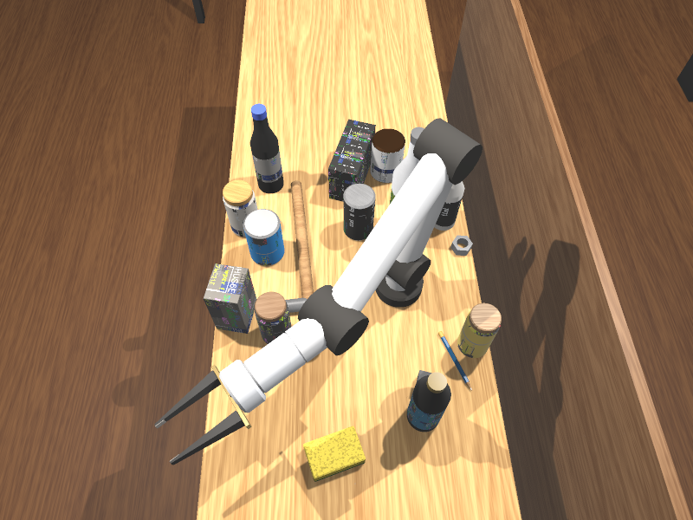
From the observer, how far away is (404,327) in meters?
1.117

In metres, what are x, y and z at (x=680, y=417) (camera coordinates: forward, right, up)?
(1.729, 1.035, -0.487)

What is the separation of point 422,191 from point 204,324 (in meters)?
1.235

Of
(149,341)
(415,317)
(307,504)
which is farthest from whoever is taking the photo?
(149,341)

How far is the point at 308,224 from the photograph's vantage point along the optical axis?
125.0cm

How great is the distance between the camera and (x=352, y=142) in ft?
4.072

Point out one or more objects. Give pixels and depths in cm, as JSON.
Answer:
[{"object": "bottle", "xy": [265, 152], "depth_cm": 118.0}, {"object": "hammer", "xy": [301, 249], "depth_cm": 118.5}, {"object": "box", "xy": [351, 158], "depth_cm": 121.7}, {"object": "nut", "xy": [463, 241], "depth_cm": 121.6}]

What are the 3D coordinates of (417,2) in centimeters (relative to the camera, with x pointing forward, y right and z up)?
(168.9, 21.6, 78.0)

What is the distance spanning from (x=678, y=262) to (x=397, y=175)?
147.9cm

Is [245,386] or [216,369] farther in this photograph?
[216,369]

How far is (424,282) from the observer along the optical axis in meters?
1.172

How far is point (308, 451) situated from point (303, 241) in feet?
1.441

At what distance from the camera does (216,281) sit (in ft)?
3.353

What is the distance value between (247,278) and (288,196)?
1.030 feet

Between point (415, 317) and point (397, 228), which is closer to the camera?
point (397, 228)

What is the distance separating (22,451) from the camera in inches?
65.47

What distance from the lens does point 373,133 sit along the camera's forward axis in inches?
50.18

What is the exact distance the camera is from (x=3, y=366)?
71.06 inches
